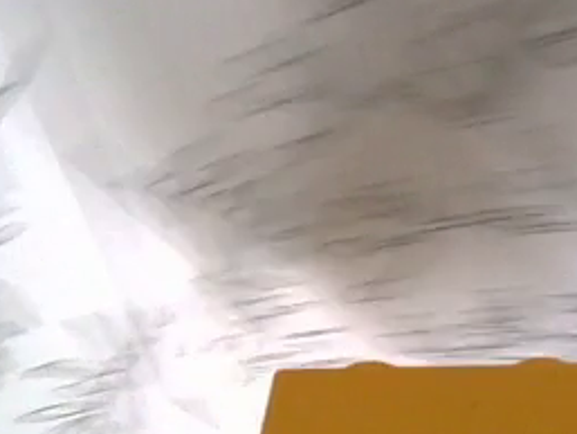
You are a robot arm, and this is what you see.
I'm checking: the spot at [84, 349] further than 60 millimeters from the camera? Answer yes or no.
Yes

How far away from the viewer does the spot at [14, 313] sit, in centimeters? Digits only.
13.0

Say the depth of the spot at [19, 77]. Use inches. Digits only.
4.7

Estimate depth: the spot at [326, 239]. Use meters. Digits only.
0.126

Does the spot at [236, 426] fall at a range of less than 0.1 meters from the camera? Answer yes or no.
No

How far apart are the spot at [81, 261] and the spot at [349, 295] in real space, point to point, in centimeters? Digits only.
3.7

